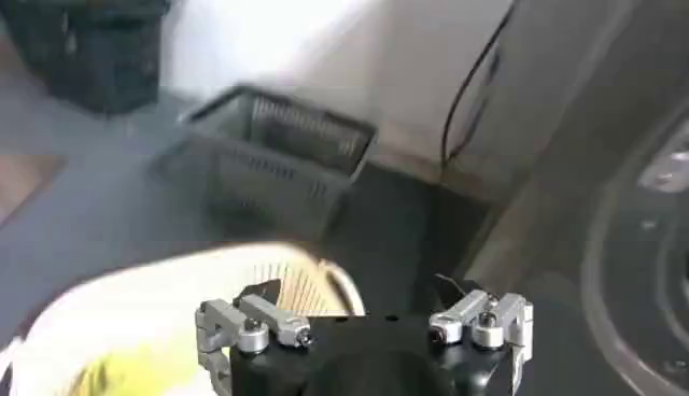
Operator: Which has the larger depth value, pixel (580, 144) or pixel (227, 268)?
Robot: pixel (227, 268)
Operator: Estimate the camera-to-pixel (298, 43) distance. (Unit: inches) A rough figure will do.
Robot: 45
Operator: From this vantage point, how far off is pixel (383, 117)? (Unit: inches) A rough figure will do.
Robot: 47
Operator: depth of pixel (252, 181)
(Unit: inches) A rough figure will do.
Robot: 35
